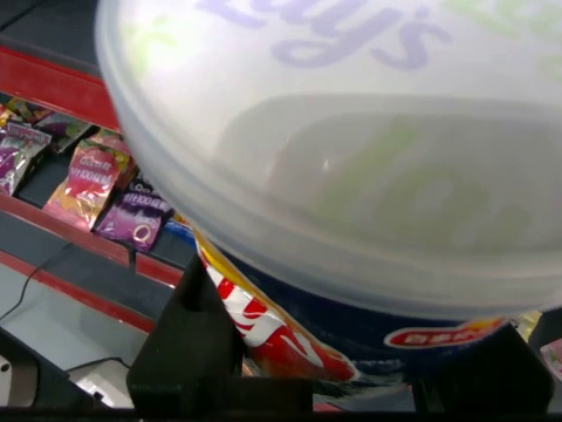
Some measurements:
What is the distance between the camera and the spot at pixel (94, 258)?
1) 0.480 metres
2) 0.320 metres
3) 1.081 metres
4) 0.720 metres
3
What's the distance from my viewpoint to the spot at pixel (15, 310)?
1) 1.524 metres
2) 0.538 metres
3) 1.077 metres
4) 0.761 metres
3
Give me the range from the camera to the spot at pixel (31, 280).
1) 4.572 metres
2) 9.291 metres
3) 2.250 metres
4) 1.107 metres
4
How much more distant from the viewpoint is the spot at pixel (93, 260) than the spot at pixel (89, 196)?
1) 0.369 metres
2) 0.634 metres
1
In this picture, how far from the camera is the spot at pixel (151, 213)?
1) 0.696 metres
2) 1.412 metres
3) 0.343 metres
1
What is the distance between the camera and the spot at pixel (96, 293)?
1) 1.043 metres
2) 0.544 metres
1
What is the distance between the spot at pixel (151, 213) and the spot at pixel (15, 310), measured point to point?
1) 0.387 metres
2) 0.687 metres
2
